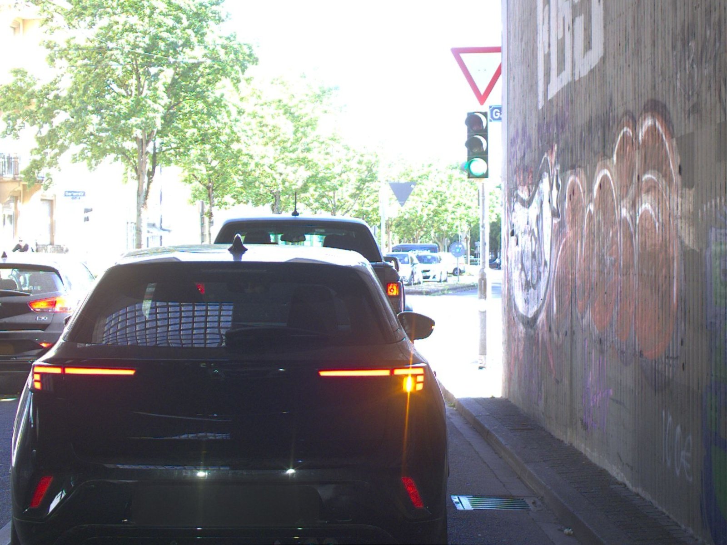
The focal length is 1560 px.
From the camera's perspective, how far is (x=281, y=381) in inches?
230

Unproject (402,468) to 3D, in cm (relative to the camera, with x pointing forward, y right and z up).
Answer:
(591, 15, -74)

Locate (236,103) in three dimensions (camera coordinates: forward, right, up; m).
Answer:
(55.10, -4.49, 5.94)

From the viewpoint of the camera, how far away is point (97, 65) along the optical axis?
181ft

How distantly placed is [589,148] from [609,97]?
33.4 inches

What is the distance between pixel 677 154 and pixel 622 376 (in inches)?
80.5

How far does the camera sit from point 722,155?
24.0ft

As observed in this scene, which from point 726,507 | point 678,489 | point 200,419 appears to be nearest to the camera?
point 200,419

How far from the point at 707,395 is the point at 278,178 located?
205 ft

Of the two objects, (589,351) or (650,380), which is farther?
(589,351)

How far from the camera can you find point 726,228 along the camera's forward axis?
7.25m

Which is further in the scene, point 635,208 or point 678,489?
point 635,208

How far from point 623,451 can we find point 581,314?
1.84 m

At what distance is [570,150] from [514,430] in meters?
2.34

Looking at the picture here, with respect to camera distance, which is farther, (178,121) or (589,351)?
(178,121)

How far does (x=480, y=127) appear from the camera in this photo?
18648 mm

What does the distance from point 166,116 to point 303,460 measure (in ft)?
156

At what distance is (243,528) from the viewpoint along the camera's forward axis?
5.77 metres

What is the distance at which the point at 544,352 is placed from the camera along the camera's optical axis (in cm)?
1323

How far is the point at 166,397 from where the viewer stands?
5.83 m

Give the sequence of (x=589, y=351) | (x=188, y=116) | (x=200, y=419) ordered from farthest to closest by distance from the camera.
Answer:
(x=188, y=116)
(x=589, y=351)
(x=200, y=419)

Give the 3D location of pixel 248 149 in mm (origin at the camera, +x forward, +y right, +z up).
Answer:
(60288, -4464, 4754)

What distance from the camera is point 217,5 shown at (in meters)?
53.9
